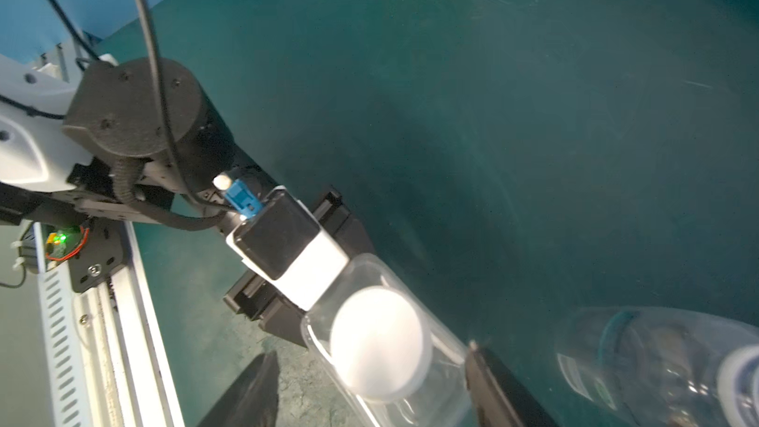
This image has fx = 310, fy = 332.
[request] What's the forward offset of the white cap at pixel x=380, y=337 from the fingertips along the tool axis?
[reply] About 1 inch.
